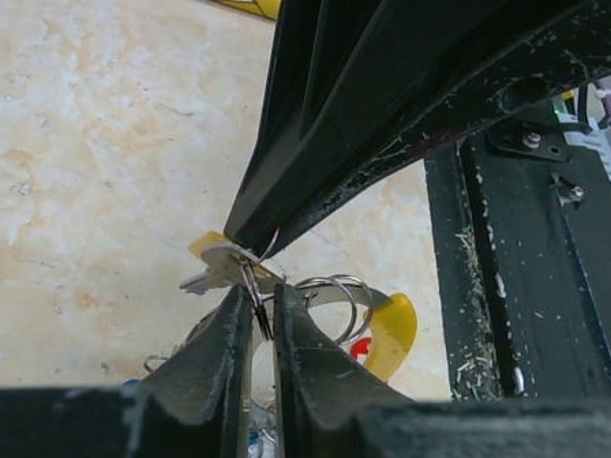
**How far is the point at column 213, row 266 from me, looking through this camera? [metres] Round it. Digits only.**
0.16

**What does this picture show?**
A close-up from a gripper's camera shows dark gripper fingers at a bunch of keys and metal rings with yellow pieces, over a pale mottled surface.

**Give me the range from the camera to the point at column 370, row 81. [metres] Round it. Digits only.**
0.11

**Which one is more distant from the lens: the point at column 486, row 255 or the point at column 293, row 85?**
point at column 486, row 255

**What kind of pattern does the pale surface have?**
A mottled, marble-like pattern.

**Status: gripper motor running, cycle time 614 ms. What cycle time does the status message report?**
The reported cycle time is 614 ms.

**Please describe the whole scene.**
Dark gripper fingers reach in from the bottom edge toward metal rings and key-like pieces with yellow parts, while a large black part slants down from the top right. Beneath them is a cream, mottled surface. On the right is a dark structure with screws and light-coloured flecks along its edge.

